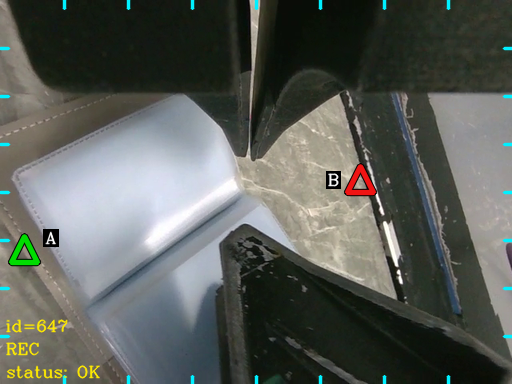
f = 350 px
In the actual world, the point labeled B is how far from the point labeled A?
0.22 m

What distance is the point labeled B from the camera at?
0.26 m

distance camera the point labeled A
0.12 m

